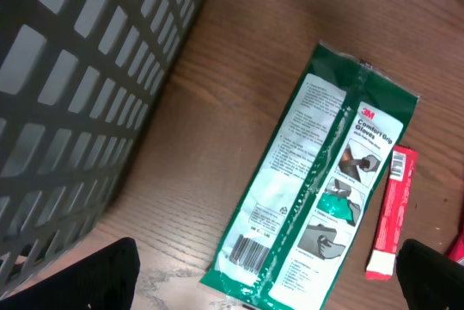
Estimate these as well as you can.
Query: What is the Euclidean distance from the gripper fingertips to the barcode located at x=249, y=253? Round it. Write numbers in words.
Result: twenty-two centimetres
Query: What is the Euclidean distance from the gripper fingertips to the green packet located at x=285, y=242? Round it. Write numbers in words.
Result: twenty-two centimetres
